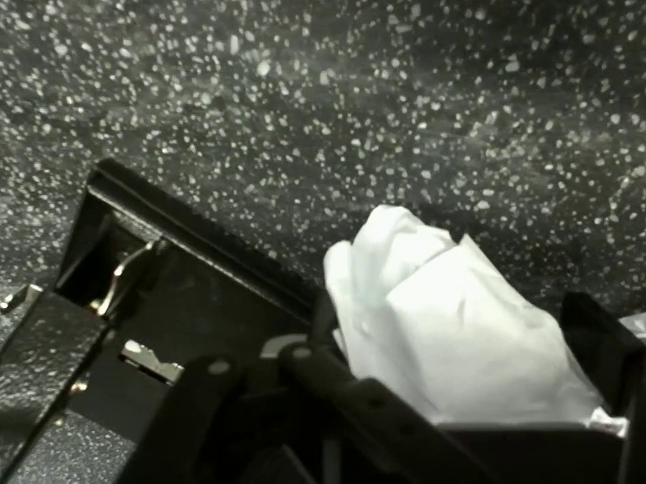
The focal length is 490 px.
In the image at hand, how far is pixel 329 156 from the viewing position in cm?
15.4

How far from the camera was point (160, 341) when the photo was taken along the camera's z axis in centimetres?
20.4

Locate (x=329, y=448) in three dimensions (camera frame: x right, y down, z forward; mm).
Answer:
(1, 41, 99)

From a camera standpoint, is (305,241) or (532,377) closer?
(532,377)

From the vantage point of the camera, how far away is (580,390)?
0.133m

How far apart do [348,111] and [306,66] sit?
17mm

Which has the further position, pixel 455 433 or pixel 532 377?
pixel 532 377

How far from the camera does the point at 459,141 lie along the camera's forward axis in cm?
14.1

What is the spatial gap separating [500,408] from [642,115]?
3.45 inches

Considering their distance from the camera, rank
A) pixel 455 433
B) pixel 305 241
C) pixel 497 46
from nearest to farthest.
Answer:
pixel 455 433 → pixel 497 46 → pixel 305 241

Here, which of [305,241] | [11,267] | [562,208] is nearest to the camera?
[562,208]

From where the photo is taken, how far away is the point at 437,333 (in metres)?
0.135

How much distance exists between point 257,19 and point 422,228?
3.02 inches

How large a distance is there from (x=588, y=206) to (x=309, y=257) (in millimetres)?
94

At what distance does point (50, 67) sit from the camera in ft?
0.529

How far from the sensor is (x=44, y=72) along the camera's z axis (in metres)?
0.163

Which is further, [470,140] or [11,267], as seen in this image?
[11,267]

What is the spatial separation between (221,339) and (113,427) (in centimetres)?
10.6

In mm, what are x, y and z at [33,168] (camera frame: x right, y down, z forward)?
(-105, -27, 187)

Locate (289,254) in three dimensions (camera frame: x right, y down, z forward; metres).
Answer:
(-0.012, 0.005, 0.182)

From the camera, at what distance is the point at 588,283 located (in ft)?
0.517

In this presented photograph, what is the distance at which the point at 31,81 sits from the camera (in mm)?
166

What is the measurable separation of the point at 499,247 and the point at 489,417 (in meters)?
0.054
